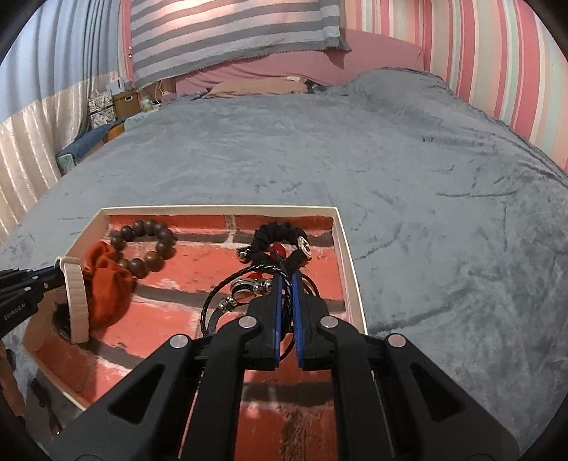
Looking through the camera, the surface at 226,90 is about 1206mm away.
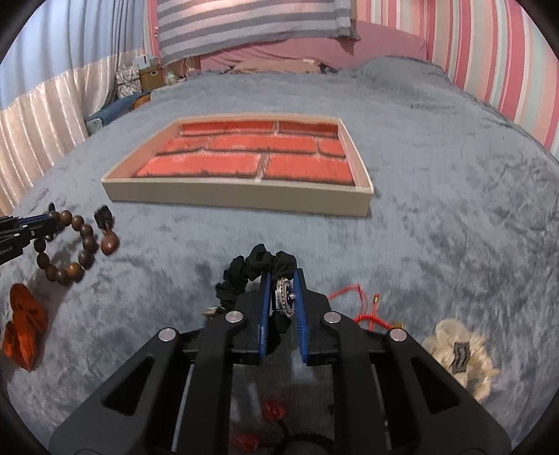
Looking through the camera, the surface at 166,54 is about 1362mm away.
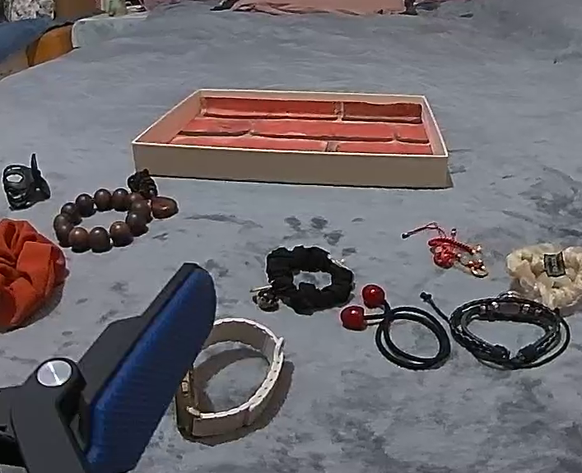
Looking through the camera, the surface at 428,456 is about 237mm away.
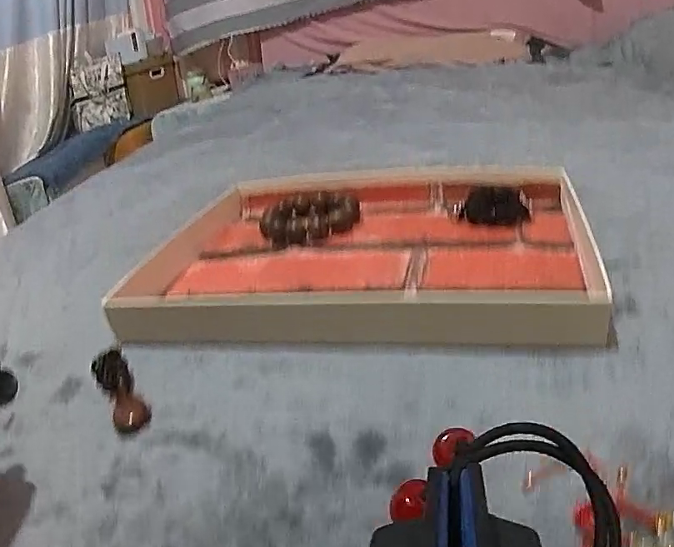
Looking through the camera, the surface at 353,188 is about 509mm away.
